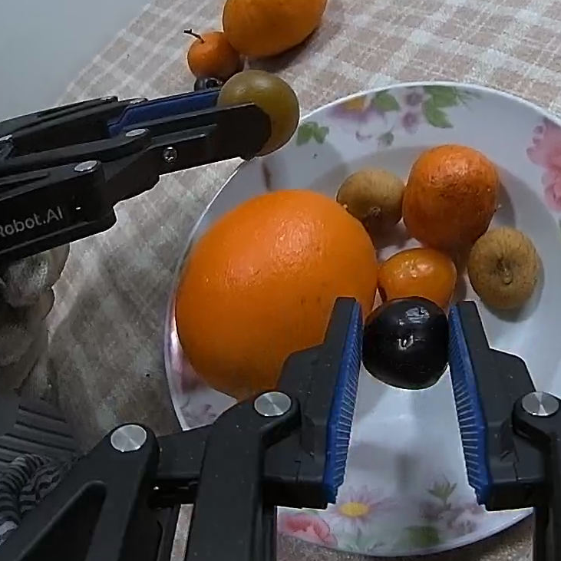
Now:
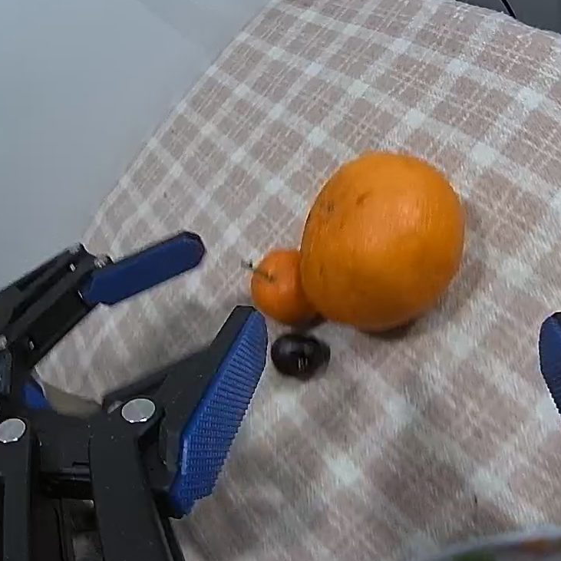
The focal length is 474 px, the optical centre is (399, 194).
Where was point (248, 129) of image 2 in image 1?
[196, 5]
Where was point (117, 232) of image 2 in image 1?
[85, 88]
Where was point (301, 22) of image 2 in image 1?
out of view
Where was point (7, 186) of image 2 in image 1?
[4, 51]
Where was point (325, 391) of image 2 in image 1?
hidden
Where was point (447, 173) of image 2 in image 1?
out of view
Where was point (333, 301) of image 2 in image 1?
[240, 18]
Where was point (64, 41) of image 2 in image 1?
out of view
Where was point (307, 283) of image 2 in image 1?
[226, 19]
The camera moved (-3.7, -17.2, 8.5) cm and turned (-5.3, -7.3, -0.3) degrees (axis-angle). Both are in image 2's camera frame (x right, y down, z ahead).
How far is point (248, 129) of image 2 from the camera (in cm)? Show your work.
In image 1: (196, 5)
Lens distortion: too large to triangulate
Estimated depth ≈ 31.2 cm
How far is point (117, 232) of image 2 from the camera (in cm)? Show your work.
In image 1: (85, 88)
Lens distortion: too large to triangulate
Estimated depth ≈ 32.3 cm
